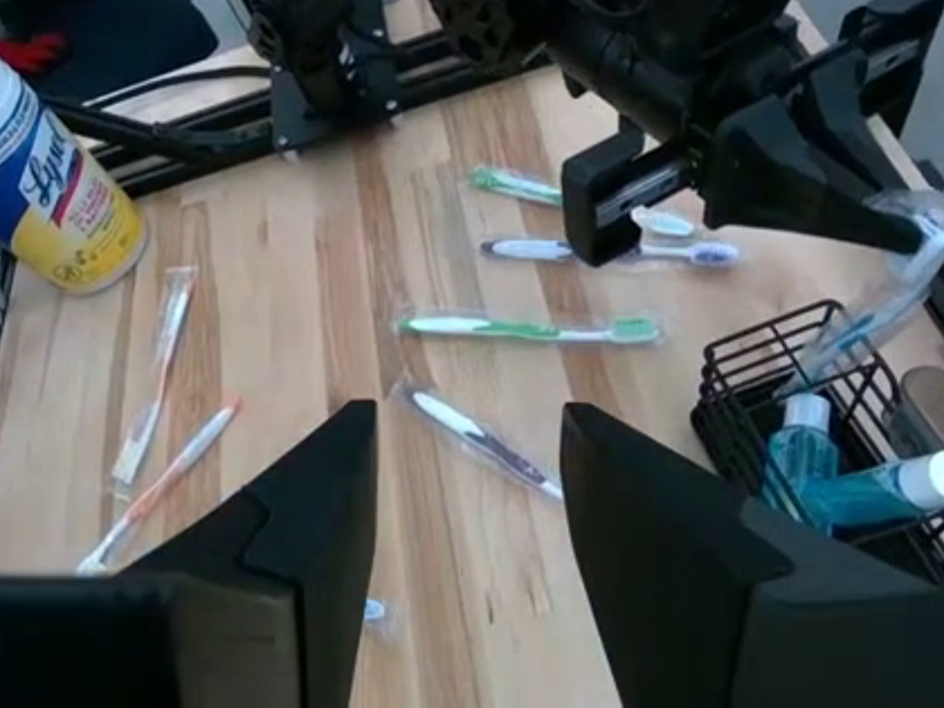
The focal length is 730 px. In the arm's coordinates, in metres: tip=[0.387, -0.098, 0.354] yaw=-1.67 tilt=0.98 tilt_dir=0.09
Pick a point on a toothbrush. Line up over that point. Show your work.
Toothbrush: pixel (868, 304)
Spot straight below the gripper: (597, 696)
Error right in the image ≈ 0.138 m
Error up in the image ≈ 0.123 m
Image right, in the arm's axes = (cos(yaw), sin(yaw)) = (cos(-1.67), sin(-1.67)) = (-0.099, -0.995)
Image up, in the arm's axes = (-sin(yaw), cos(yaw)) = (0.995, -0.099)
Move = error right × image right + error up × image up = 0.138 × (-0.099, -0.995) + 0.123 × (0.995, -0.099) = (0.109, -0.149) m
Goal = tip + move = (0.387, -0.098) + (0.109, -0.149) = (0.496, -0.247) m
Length of the move = √(0.109² + (-0.149)²) = 0.185 m
Lined up to begin with (within 0.02 m)? 0.185 ≥ 0.02, so no
